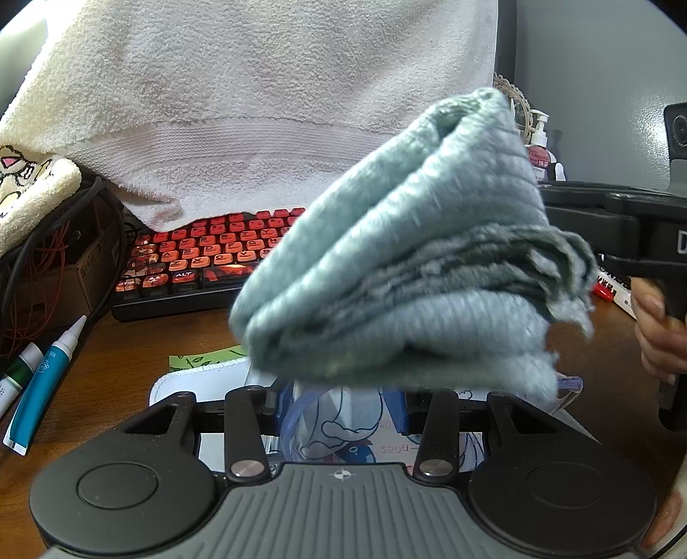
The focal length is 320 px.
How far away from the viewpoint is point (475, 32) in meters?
0.28

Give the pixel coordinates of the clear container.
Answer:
[344,424]

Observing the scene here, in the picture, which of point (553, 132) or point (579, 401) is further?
point (553, 132)

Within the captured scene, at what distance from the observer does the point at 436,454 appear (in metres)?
0.06

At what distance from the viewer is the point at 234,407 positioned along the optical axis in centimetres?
8.0

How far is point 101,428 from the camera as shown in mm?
131

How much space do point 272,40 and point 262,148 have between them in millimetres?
106

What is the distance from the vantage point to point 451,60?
28.8 cm

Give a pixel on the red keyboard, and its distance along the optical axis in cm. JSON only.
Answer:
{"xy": [206, 258], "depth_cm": 21.9}

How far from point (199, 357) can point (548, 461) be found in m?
0.19

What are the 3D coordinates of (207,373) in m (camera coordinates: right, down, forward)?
(-0.083, 0.049, 0.174)

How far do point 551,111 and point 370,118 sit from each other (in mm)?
606

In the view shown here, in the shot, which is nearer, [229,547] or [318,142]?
[229,547]

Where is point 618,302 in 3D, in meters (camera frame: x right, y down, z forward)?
(0.313, 0.015, 0.264)

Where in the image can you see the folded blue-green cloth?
(412,275)

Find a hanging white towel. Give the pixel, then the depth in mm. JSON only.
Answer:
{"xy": [266, 99], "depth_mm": 239}

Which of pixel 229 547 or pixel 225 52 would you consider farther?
pixel 225 52

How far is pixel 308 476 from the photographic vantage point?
0.06 m

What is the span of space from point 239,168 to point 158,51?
0.14 m

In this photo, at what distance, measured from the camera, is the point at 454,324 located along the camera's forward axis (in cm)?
6.3

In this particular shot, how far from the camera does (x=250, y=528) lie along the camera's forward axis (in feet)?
0.13
